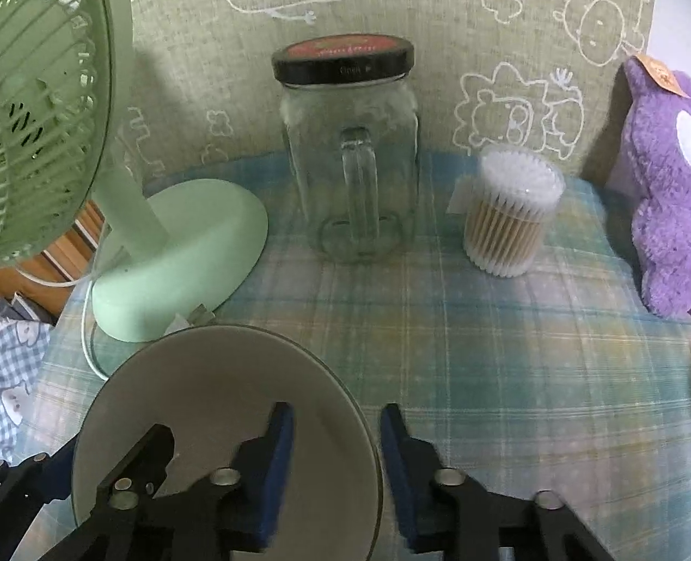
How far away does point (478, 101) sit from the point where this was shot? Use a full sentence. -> The estimated depth of point (478, 101) from the camera is 24.7 cm.
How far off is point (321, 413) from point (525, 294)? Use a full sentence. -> A straight line from point (525, 294) to point (321, 413) would be 16.8 cm long.
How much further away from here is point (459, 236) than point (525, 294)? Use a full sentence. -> Along the optical axis, point (459, 236) is offset behind point (525, 294) by 3.6 cm.
